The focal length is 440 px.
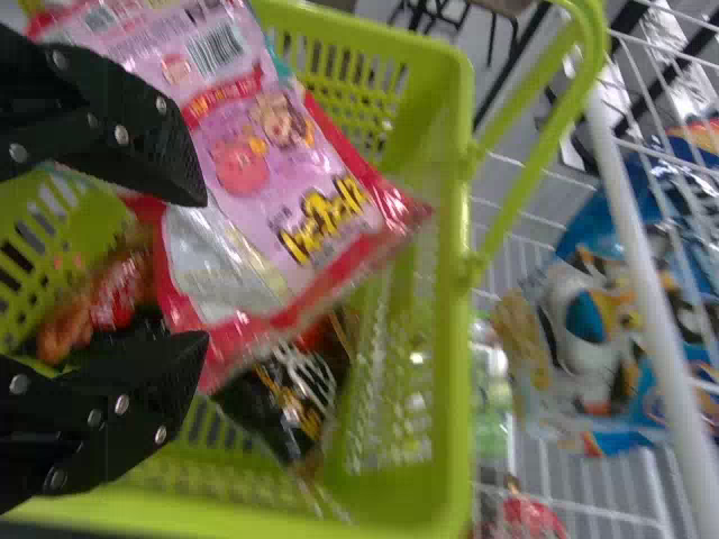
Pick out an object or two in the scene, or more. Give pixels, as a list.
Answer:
- pink bag (270, 168)

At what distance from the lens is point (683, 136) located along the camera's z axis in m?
0.38

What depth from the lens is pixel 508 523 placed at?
0.49m

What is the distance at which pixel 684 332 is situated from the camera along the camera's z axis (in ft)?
1.12

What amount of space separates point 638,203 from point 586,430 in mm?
214

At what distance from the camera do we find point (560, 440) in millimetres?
448

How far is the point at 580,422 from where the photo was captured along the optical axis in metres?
0.41

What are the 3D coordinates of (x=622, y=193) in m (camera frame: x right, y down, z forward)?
(0.143, -0.041, 0.244)

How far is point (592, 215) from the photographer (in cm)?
44.7

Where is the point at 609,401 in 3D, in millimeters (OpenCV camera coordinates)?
(212, 117, 381)

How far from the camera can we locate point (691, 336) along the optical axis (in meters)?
0.34

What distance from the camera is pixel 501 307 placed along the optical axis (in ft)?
1.79

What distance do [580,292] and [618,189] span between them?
19.7 cm

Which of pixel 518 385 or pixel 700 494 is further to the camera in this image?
pixel 518 385

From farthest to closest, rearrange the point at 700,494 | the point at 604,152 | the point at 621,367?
the point at 621,367 > the point at 604,152 > the point at 700,494

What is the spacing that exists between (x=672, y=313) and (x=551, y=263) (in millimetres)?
144

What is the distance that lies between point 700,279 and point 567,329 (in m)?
0.11

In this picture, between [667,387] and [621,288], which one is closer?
[667,387]
